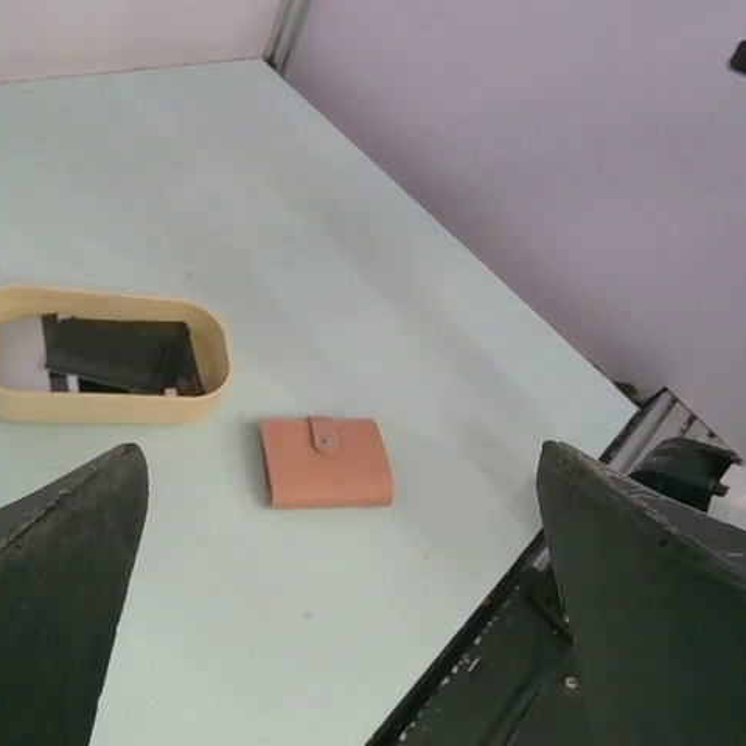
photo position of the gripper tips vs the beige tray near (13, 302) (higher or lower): lower
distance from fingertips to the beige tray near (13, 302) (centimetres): 44.4
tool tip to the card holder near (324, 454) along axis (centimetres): 21.2
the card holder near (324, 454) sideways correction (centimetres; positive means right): -1.7
